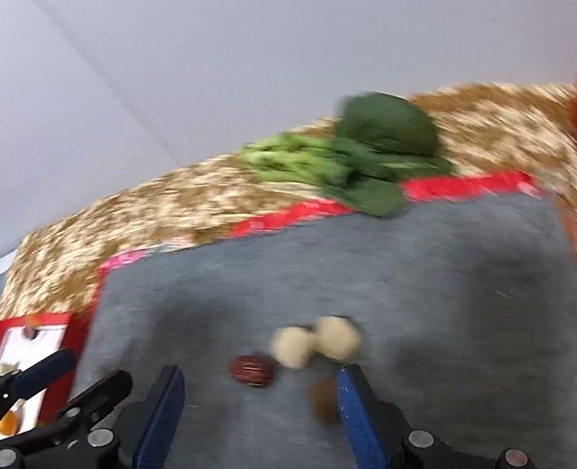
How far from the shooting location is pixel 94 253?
0.373 m

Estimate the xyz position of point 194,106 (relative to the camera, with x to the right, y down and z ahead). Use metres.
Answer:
(-0.098, -0.141, 0.342)

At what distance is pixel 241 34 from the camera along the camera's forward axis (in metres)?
0.277

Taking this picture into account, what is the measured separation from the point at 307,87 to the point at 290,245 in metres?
0.171

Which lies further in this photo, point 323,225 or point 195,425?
point 323,225

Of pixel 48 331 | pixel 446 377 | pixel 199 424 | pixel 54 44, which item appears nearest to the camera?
pixel 446 377

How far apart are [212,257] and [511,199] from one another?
0.225 m

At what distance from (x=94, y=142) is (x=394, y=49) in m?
0.363

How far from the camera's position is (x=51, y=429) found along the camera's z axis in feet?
0.383

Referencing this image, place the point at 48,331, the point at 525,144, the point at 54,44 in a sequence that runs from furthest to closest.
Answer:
the point at 48,331, the point at 54,44, the point at 525,144

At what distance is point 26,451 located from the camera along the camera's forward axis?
0.332 ft

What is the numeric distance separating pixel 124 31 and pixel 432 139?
0.295 metres

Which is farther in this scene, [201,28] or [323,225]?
[201,28]

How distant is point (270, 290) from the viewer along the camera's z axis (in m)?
0.233

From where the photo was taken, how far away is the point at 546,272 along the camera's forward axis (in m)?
0.154

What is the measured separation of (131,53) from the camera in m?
0.289

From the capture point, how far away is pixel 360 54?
282mm

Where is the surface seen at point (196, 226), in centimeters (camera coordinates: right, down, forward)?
(-8.6, -0.9, 31.4)

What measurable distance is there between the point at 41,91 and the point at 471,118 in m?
0.462

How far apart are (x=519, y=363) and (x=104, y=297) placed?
354 millimetres

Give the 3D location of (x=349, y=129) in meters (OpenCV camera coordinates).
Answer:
(0.043, -0.075, 0.232)

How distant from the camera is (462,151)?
24.5 cm

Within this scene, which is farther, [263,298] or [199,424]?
[263,298]
